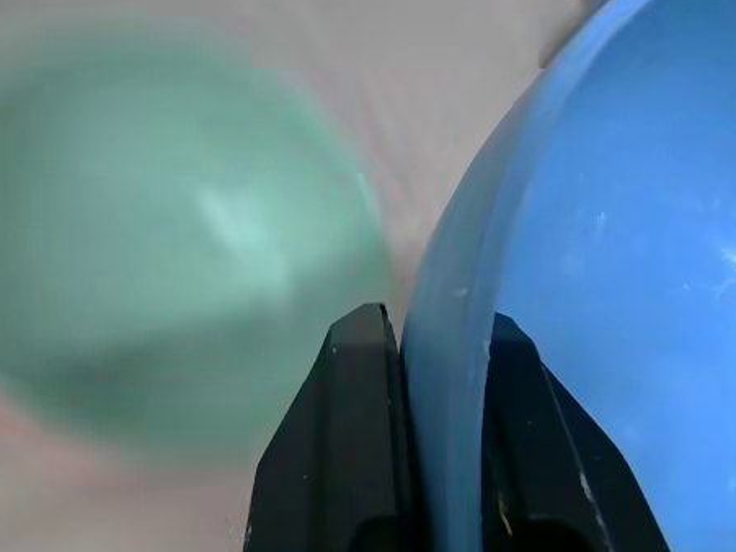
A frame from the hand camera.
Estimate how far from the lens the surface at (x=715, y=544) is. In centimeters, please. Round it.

14

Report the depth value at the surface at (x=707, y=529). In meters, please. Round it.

0.14

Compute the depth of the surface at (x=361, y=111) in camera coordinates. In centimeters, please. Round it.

38

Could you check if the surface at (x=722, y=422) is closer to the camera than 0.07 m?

no

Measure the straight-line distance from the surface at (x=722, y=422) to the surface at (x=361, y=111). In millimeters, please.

278

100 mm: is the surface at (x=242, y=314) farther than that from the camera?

yes

